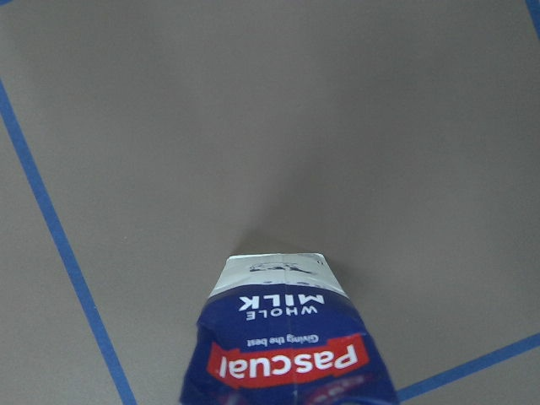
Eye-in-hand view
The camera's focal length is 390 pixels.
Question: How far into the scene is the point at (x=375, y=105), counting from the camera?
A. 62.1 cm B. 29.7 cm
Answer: B.

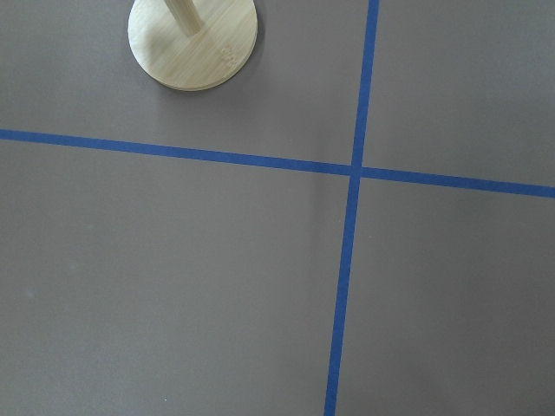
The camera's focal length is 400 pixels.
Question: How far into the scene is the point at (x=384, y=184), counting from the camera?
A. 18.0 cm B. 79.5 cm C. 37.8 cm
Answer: C.

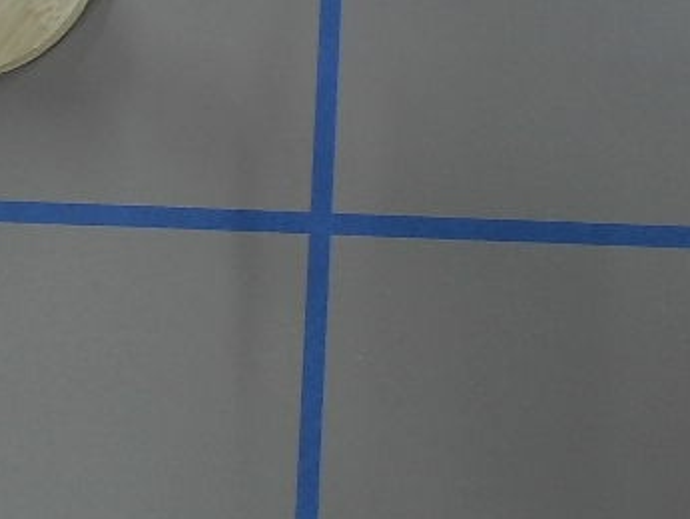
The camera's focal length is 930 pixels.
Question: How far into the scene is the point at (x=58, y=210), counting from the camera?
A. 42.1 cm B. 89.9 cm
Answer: A.

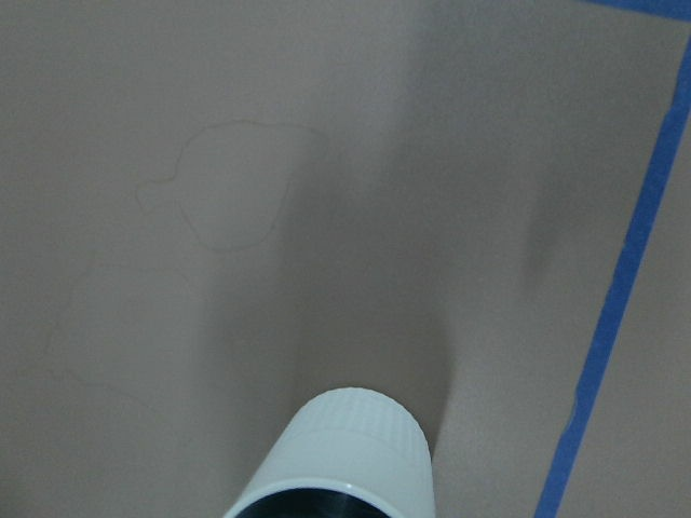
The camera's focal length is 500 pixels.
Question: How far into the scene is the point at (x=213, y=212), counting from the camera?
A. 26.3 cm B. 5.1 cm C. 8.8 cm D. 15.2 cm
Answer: A.

